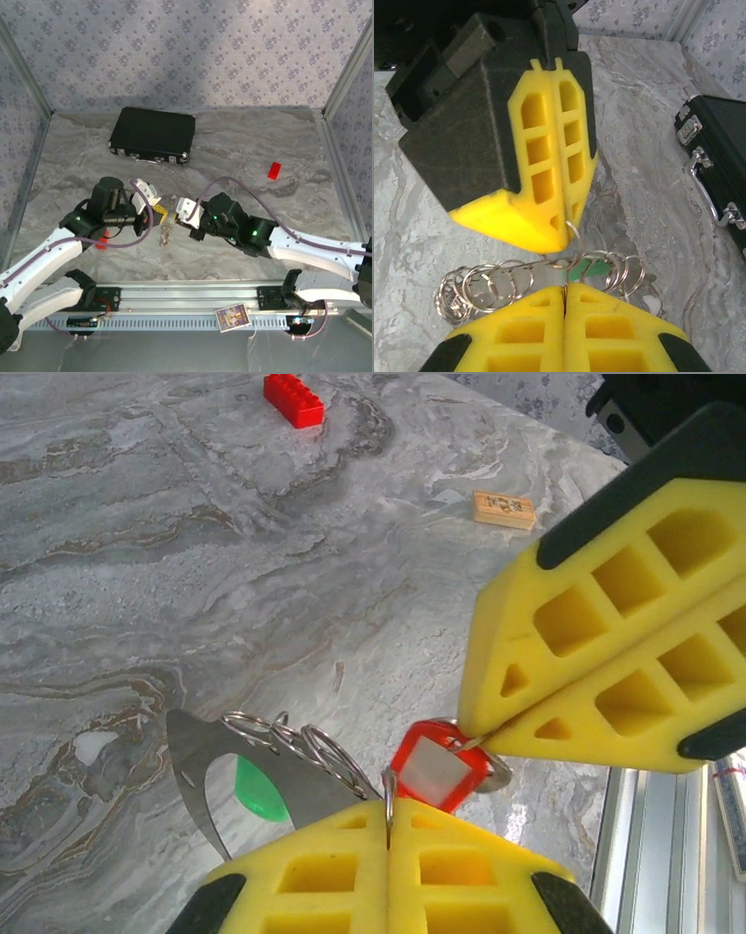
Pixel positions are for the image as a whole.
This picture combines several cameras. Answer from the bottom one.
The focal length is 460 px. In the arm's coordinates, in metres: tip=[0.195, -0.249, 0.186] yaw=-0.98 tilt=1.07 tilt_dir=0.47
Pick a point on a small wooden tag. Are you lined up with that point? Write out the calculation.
Small wooden tag: at (503, 507)
Where the gripper would land if lowered vertically: (315, 915)
Offset right in the picture ~ 0.150 m
Offset up in the picture ~ 0.342 m
Picture right, in the arm's axes = (cos(yaw), sin(yaw)) = (cos(-0.98), sin(-0.98)) = (0.557, -0.830)
Picture up, in the arm's axes = (-sin(yaw), cos(yaw)) = (0.830, 0.557)
Move = offset right * picture right + offset up * picture up = 0.150 * (0.557, -0.830) + 0.342 * (0.830, 0.557) = (0.367, 0.066) m
Goal = tip + move = (0.195, -0.249) + (0.367, 0.066) = (0.562, -0.183) m
Distance to move = sqrt(0.367**2 + 0.066**2) = 0.373 m
Lined up (within 0.02 m)? 0.373 >= 0.02, so no
